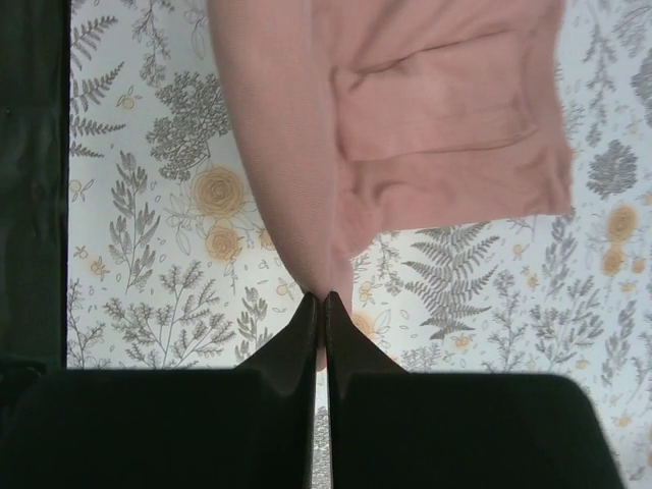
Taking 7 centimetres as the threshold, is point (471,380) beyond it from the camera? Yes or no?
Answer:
no
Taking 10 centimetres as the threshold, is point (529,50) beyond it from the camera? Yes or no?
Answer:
yes
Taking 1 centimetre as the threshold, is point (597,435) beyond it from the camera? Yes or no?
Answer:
yes
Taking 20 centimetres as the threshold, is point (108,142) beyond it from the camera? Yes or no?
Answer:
yes
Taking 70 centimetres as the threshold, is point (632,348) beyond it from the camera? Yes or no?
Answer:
no
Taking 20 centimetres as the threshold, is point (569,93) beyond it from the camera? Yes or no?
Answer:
yes
